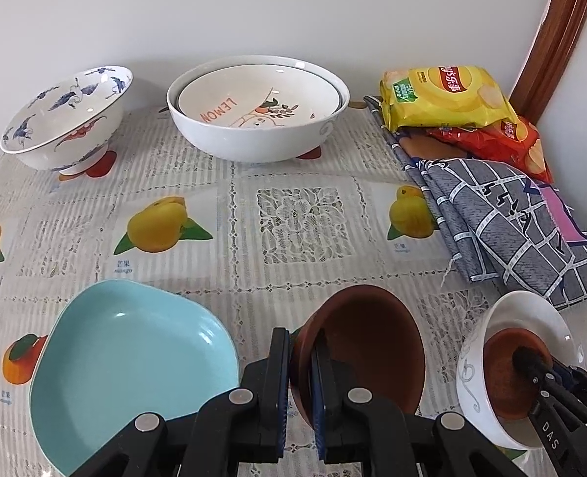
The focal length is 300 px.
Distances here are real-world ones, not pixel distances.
**Can you measure point (428, 245) to point (54, 238)? Reply in plain English.**
They're about 0.373 m apart.

**Can you measure point (438, 83) to point (270, 39)? Reply in plain English.**
They're about 0.232 m apart.

**Can you measure point (267, 118) to point (395, 255)? Reply in plain English.**
They're about 0.219 m apart.

**In this image, is point (239, 178) over 0.2 m away from the camera?**
yes

**Find the depth of point (267, 118). Reply in plain English.**
It's roughly 0.344 m from the lens.

**Point (54, 238) is how far from the camera? Reply in plain English.**
0.234 m.

